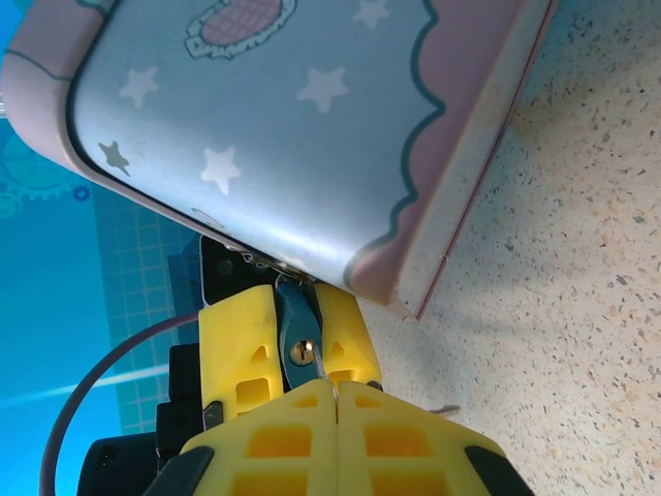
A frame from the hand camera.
<question>I wonder if the table at x=578, y=310 is further away from the camera than the key at x=321, y=366.</question>
<answer>Yes</answer>
<question>Tell me the distance between the key at x=321, y=366 and the table at x=578, y=310.</question>
<answer>5.5 inches</answer>
<question>The padlock at x=294, y=323 to the tin at x=310, y=103, how far?</question>
<answer>2.8 inches</answer>
<question>So which is further, the surface at x=477, y=319 or the tin at x=310, y=103?</question>
<answer>The surface at x=477, y=319</answer>
<question>What's the depth to the padlock at x=294, y=323?</question>
<answer>4.5 inches</answer>
<question>How far off is the surface at x=326, y=348 from whoever took this picture?</question>
<answer>4.9 inches</answer>
<question>What's the depth of the surface at x=571, y=146 in this frame?</question>
<answer>7.0 inches</answer>
<question>Compute the norm of the vector from the surface at x=611, y=216 to the surface at x=477, y=319.</question>
<answer>5.3 inches</answer>
